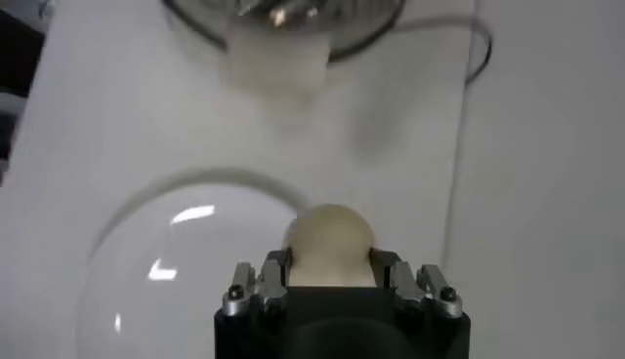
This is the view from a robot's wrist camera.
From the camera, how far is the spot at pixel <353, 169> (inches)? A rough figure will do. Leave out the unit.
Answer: 19
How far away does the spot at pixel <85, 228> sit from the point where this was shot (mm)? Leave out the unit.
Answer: 386
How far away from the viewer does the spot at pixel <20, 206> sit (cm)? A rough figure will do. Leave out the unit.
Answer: 37
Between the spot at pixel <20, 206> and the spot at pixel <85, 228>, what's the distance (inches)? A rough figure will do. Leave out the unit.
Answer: 3
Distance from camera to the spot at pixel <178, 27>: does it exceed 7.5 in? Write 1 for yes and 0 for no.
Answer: 1
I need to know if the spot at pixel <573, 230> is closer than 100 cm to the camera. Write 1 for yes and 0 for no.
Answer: 1
